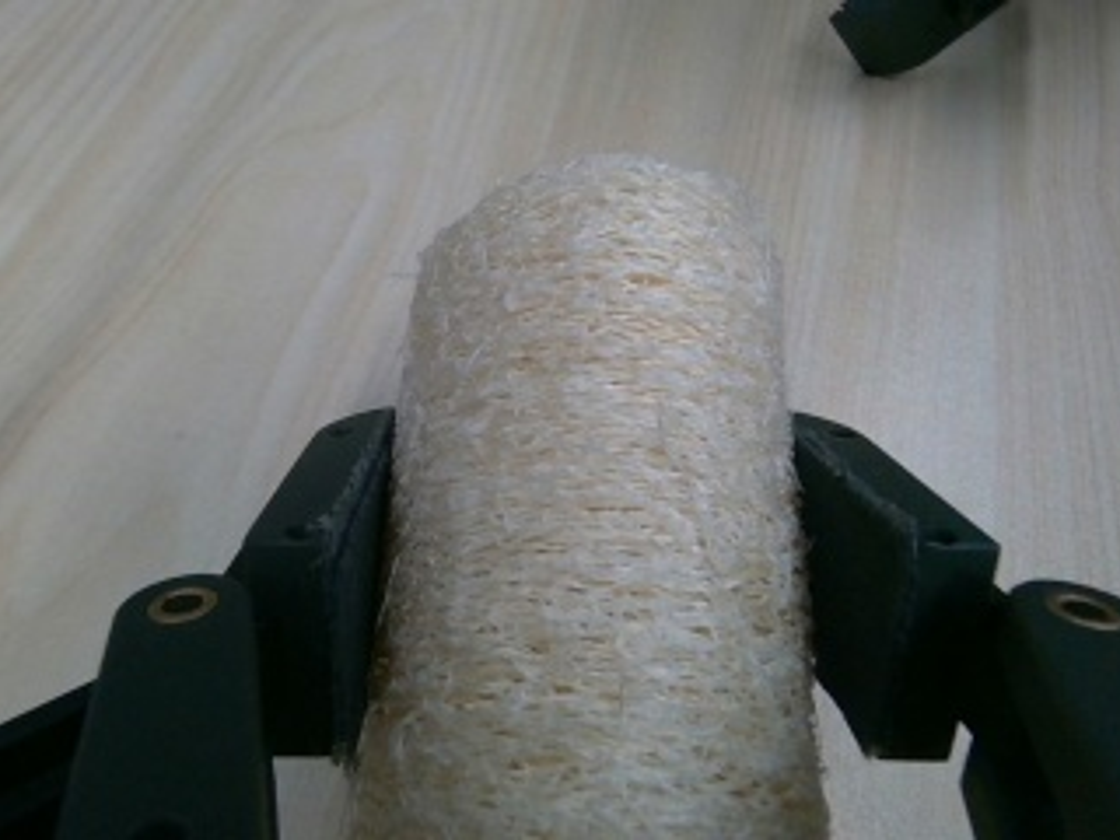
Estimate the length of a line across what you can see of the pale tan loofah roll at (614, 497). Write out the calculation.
Real size ≈ 3.7 cm
Endpoints: (393, 497), (792, 497)
Size in pixels = 792 - 393 = 399 px
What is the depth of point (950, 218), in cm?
15.2
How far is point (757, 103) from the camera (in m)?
0.17
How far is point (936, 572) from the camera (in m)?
0.07
